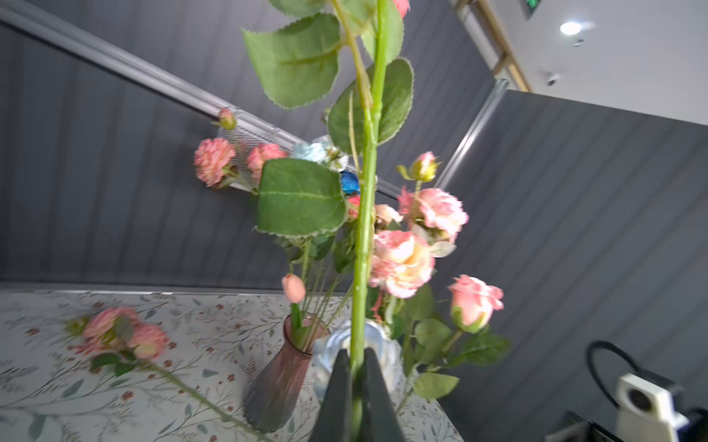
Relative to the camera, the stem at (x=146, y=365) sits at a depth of 18.8 inches.
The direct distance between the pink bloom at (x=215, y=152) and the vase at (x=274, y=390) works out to 16.3 inches.
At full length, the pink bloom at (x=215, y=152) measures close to 2.9 inches.
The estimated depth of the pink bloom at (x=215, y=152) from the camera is 15.6 inches.
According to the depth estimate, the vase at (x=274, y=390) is 18.4 inches from the camera.
